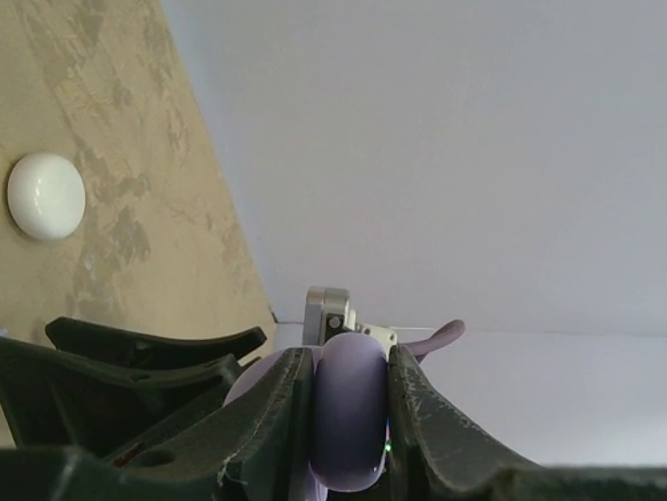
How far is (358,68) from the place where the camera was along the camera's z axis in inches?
21.29

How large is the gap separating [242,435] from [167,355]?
24.1 centimetres

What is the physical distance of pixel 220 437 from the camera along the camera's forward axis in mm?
83

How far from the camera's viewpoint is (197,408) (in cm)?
23.3

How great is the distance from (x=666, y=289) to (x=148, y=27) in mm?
855

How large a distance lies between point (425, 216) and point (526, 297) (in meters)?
0.29

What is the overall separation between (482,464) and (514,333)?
98.7 cm

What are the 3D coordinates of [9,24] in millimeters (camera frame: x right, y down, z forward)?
(-172, -120, 294)

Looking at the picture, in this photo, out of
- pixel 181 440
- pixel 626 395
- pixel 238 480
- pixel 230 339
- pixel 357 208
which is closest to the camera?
pixel 238 480

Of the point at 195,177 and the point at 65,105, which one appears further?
the point at 195,177

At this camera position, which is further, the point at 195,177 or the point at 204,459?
the point at 195,177

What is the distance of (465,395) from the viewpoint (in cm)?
91.5

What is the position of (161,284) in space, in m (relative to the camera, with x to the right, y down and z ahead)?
(-0.156, 0.031, 0.484)

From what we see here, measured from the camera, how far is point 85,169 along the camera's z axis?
1.198ft

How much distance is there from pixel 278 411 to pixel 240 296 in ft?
2.15

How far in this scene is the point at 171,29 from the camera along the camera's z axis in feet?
1.64

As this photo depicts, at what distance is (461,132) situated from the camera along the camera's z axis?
59.8cm

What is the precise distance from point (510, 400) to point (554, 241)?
0.32 metres

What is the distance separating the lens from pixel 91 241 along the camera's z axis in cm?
37.2

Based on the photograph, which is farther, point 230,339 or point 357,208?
point 357,208

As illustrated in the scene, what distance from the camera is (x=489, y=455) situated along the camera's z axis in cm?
7.3

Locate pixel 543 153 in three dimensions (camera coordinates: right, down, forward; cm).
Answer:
(25.5, -11.7, 61.3)

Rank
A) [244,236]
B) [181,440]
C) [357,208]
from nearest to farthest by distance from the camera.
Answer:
1. [181,440]
2. [357,208]
3. [244,236]
